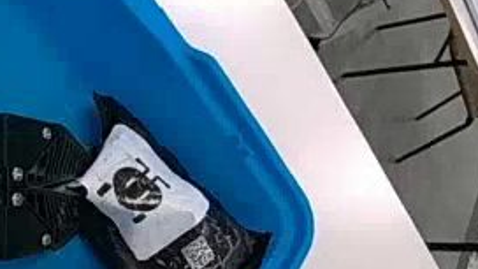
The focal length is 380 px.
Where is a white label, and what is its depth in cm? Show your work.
Position in the image: (152, 203)
Opposite edges: (98, 156), (178, 235)
Size in pixels = sqrt((178 - 98)**2 + (235 - 156)**2) = 112 px
Actual size ~ 5.6 cm
Distance from the camera = focal length * actual size / size in pixels = 380 * 5.6 / 112 = 19.0 cm
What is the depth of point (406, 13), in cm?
217.7
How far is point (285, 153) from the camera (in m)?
0.322
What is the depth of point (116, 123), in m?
0.205
